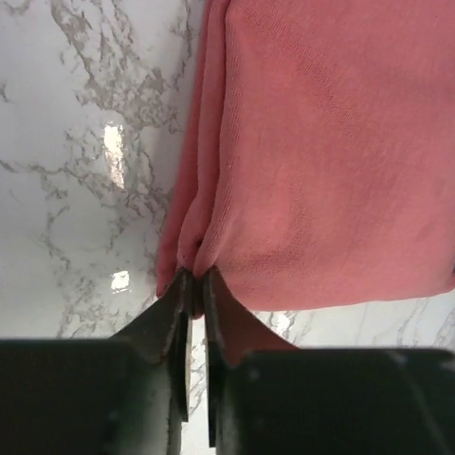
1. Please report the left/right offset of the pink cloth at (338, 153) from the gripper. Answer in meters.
I'd say 0.063 m right.
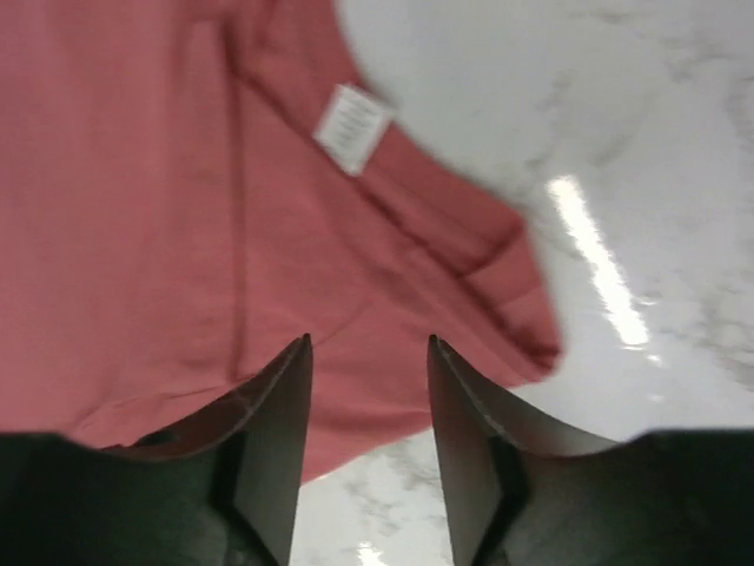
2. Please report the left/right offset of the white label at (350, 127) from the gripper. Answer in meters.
I'd say 0.009 m left.
